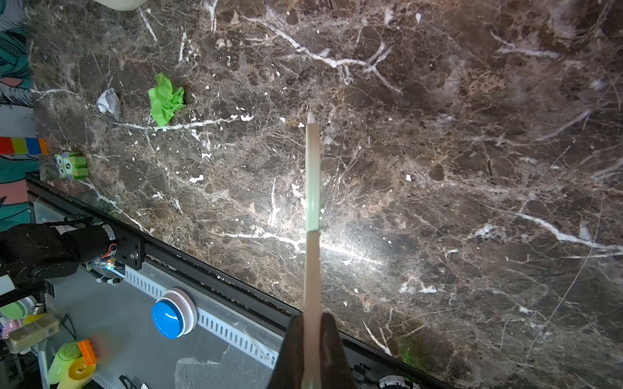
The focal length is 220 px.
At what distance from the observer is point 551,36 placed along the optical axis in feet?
0.654

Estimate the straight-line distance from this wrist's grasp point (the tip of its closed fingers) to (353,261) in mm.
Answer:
217

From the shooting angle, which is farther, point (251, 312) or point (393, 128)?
point (251, 312)

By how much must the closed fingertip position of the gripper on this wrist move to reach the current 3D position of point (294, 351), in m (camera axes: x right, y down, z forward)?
(-0.004, -0.004, -0.022)

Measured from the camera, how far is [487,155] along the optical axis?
23.0 centimetres

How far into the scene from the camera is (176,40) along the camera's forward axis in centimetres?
33.3

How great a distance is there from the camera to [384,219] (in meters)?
0.277

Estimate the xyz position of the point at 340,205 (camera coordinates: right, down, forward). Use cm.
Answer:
(4.3, 0.5, 29.3)

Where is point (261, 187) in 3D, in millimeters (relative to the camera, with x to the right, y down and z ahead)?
(-72, -20, 330)

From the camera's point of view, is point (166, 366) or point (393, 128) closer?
point (393, 128)

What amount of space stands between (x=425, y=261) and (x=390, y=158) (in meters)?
0.126

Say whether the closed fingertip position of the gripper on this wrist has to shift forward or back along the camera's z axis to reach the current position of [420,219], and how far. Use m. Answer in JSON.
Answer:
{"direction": "forward", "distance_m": 0.169}

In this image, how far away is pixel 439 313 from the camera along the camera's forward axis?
0.275m

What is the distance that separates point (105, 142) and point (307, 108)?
1.377 feet

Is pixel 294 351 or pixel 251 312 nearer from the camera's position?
pixel 294 351

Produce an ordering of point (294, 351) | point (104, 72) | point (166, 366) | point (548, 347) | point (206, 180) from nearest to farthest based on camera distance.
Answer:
point (294, 351) < point (548, 347) < point (206, 180) < point (104, 72) < point (166, 366)

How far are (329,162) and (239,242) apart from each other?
7.64 inches

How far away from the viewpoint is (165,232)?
41.6cm

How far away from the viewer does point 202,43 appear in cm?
31.9

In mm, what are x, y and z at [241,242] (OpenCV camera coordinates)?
(-110, 63, 360)

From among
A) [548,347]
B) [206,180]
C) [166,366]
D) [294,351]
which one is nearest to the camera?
[294,351]

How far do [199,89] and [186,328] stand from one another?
0.394 m

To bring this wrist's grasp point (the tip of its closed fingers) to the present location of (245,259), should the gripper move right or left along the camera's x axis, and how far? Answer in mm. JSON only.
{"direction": "left", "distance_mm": 104}

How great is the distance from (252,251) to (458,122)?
0.320m

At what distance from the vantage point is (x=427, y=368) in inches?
11.52

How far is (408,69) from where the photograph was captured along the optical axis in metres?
0.240

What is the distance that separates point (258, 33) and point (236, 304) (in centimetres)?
39.8
